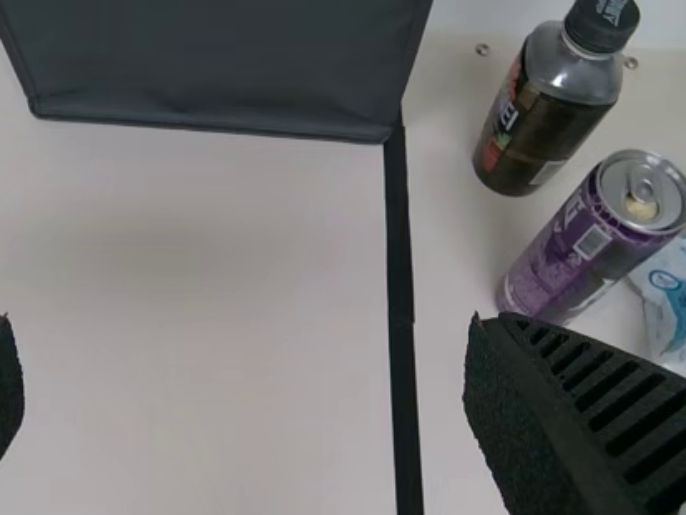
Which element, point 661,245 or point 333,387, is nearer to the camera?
point 661,245

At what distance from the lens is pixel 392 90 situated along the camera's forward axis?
51.1cm

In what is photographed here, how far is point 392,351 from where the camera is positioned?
0.468 metres

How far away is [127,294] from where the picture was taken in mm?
458

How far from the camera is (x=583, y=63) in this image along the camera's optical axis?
0.435 meters

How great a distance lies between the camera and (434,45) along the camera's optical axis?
24.39 inches

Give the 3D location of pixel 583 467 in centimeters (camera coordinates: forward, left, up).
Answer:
(7.7, -2.8, -2.4)

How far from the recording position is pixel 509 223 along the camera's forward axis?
1.755 feet

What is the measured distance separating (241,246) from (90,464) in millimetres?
187

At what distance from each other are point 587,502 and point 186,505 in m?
0.371

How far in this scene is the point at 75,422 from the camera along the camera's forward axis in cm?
41.0

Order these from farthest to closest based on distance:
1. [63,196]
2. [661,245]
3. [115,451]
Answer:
[63,196], [115,451], [661,245]

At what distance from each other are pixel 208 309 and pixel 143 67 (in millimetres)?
189

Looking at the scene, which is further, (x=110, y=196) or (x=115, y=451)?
(x=110, y=196)

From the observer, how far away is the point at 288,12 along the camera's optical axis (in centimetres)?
44.6

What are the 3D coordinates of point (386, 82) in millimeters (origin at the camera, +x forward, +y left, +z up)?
(502, -31, 131)

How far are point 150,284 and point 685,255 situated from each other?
380 millimetres

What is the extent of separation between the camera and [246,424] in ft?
1.401

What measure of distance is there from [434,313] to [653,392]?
0.402m

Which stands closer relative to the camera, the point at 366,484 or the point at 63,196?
the point at 366,484

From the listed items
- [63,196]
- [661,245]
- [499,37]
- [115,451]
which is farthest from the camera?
[499,37]

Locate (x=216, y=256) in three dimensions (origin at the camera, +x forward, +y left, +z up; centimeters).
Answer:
(48.3, 9.5, 0.0)

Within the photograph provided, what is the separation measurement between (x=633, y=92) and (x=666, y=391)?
1.998 ft
